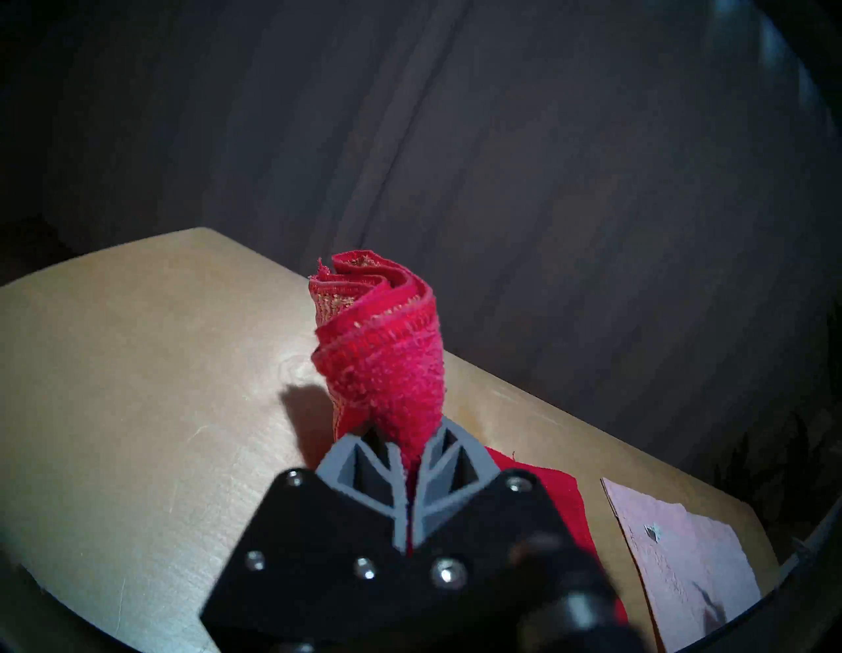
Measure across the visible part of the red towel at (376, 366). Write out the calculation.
Actual size ≈ 4.2 cm
Opposite edges: (316, 369), (443, 364)
Apparent size = √((443 − 316)² + (369 − 364)²) = 127 px
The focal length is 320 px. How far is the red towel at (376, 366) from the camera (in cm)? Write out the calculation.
Depth = focal length × actual size ÷ apparent size = 320 × 4.2 ÷ 127 = 10.6 cm
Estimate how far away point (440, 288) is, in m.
0.998
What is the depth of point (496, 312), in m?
0.995
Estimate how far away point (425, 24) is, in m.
0.727
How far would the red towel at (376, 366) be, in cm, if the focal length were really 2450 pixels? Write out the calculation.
Depth = focal length × actual size ÷ apparent size = 2450 × 4.2 ÷ 127 = 81.0 cm
